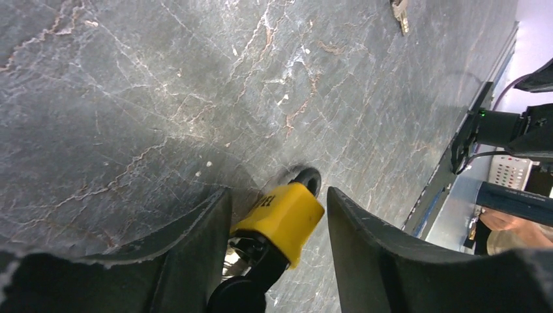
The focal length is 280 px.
- Using a heat-style depth colormap where near is light and far is dark, would the black-headed key @ (244, 293) or the black shackle @ (308, 177) be the darker patch? Answer the black-headed key @ (244, 293) or the black shackle @ (308, 177).
= the black shackle
- With image rows numbered from the top starting at zero, is the row number of the black-headed key @ (244, 293) smaller than that of the yellow padlock @ (287, 215)?
= no
- Would the black shackle @ (308, 177) need a longer hook than the black-headed key @ (244, 293) to pull it in to the camera?
= yes
